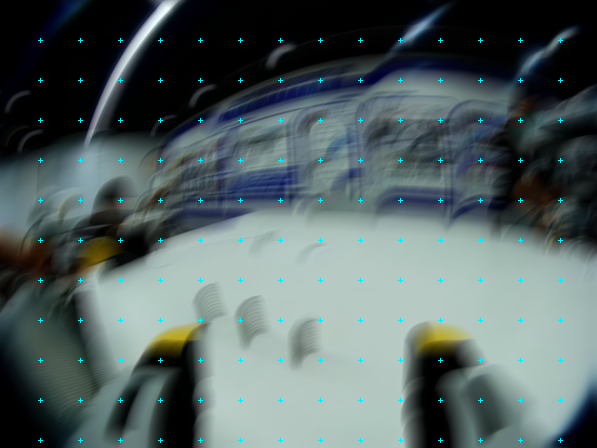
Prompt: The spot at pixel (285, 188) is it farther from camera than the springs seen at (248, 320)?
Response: yes

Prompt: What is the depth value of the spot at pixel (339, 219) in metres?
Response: 1.2 m

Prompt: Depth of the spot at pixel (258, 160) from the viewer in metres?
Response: 2.7 m

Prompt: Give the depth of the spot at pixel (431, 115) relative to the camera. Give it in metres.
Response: 1.6 m

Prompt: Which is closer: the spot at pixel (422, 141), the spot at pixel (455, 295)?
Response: the spot at pixel (455, 295)

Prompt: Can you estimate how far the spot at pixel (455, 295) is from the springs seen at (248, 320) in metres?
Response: 0.4 m

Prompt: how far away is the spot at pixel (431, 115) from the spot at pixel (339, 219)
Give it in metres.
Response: 1.7 m

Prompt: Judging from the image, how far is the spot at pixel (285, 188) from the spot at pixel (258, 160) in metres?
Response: 0.6 m

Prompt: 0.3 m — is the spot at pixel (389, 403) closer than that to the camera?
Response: yes

